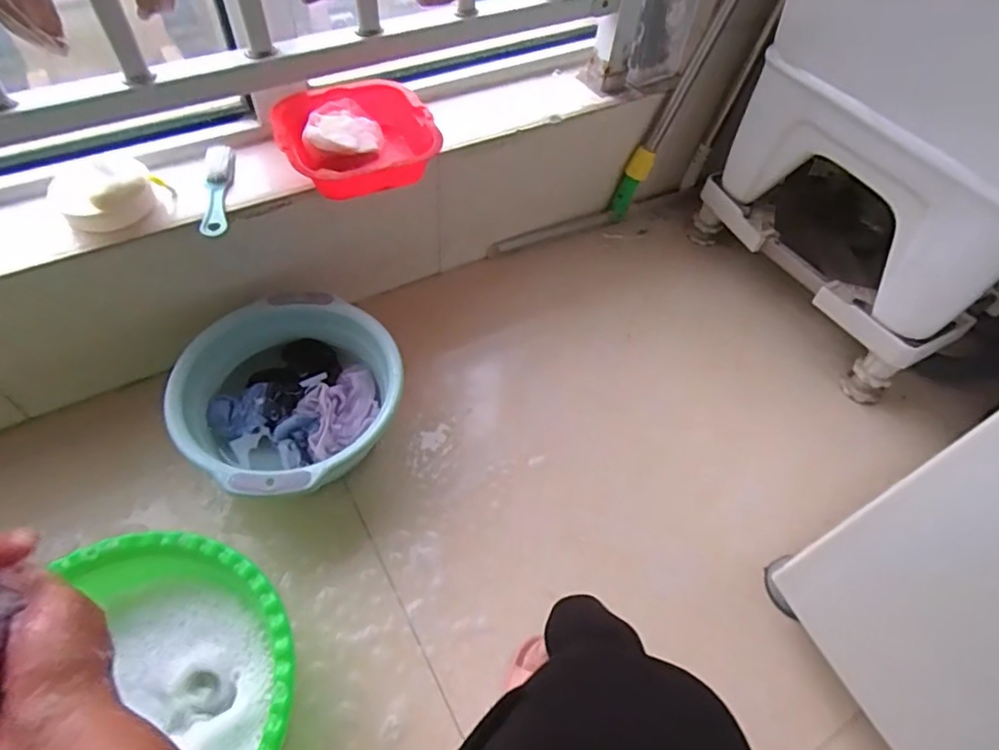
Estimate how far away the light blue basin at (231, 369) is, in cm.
75.9
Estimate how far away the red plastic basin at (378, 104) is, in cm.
77.3
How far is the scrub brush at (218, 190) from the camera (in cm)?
71.4
